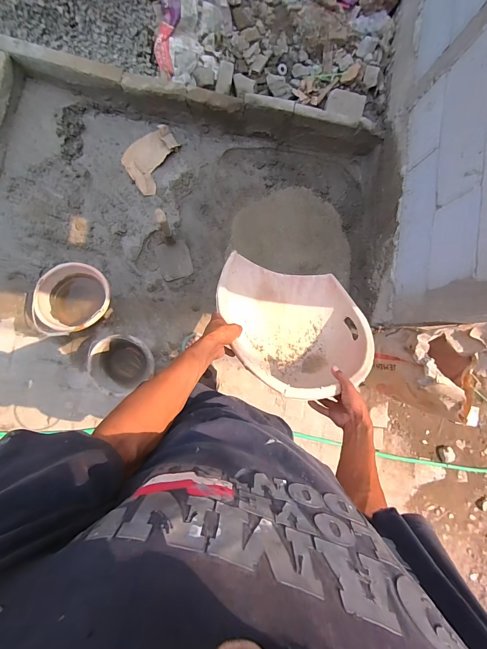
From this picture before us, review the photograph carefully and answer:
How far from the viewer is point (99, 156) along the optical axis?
1617 mm

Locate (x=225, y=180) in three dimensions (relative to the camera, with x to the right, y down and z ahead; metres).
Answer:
(-0.106, -0.841, 1.730)

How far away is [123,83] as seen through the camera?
1.47m

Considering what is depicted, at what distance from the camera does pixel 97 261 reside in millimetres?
1540

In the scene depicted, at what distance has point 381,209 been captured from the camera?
61.14 inches

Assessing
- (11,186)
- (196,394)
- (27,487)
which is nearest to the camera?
(27,487)

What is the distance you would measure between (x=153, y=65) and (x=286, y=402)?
1.90m

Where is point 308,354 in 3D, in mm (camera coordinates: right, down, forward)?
(185, 86, 876)

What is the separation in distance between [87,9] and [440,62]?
1.75 metres

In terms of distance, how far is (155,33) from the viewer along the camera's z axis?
1568 mm

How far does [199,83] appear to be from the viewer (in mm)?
1586

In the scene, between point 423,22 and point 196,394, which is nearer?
point 196,394

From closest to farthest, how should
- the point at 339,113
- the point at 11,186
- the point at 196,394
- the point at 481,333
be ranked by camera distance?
the point at 196,394, the point at 481,333, the point at 11,186, the point at 339,113

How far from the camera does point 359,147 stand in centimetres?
172.5

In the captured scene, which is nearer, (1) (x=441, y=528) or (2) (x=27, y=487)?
(2) (x=27, y=487)

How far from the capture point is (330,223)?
1.76 metres

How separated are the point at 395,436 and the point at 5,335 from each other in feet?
6.54

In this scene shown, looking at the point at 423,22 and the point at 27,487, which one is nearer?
the point at 27,487

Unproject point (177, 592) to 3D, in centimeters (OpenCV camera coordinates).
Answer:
(-3.6, 14.4, 16.5)

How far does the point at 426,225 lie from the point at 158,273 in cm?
125.4

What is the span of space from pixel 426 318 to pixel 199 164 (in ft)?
4.64

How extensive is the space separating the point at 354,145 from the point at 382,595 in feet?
6.57

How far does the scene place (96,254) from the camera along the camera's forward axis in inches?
60.81
